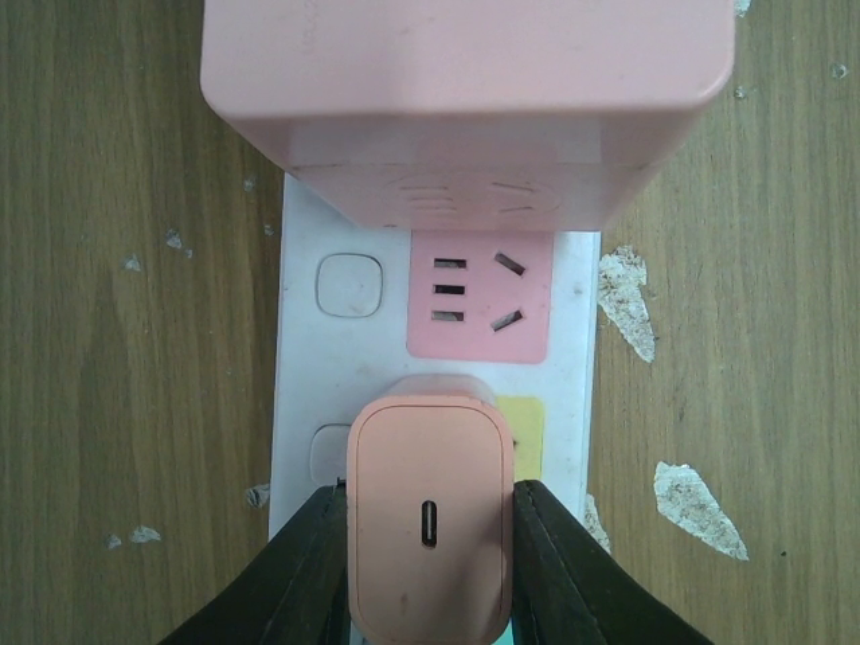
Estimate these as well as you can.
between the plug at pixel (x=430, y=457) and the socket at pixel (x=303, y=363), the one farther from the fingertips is the socket.
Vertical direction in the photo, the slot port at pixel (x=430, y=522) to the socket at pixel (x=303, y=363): up.
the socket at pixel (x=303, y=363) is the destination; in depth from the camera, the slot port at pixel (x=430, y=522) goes farther
